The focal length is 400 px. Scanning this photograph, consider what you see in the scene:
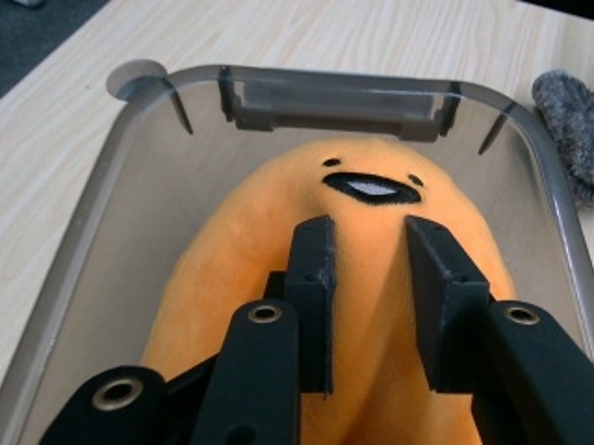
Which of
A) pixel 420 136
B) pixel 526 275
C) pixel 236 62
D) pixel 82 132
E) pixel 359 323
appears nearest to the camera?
pixel 359 323

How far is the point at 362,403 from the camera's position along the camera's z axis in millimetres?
86

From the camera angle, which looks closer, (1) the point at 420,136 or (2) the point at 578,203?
(1) the point at 420,136

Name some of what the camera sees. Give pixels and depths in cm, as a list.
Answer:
- plush [245, 251]: 11.8 cm

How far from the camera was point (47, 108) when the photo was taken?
33.6cm

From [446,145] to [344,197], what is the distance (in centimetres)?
9.2

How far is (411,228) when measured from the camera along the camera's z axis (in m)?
0.10

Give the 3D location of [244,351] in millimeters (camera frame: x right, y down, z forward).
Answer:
(-8, 19, 62)

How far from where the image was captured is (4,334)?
25.0 cm

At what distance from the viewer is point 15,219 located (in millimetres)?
288

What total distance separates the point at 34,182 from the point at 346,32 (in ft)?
0.93

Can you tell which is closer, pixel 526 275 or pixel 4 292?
pixel 526 275

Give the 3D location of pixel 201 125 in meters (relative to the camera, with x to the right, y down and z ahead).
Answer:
(-0.041, -0.042, 0.178)

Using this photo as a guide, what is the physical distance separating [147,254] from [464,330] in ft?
0.43

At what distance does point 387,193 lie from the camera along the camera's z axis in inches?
4.28

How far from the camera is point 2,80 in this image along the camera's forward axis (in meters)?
1.34

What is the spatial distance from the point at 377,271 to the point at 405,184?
0.107 ft

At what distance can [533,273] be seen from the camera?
11.9cm
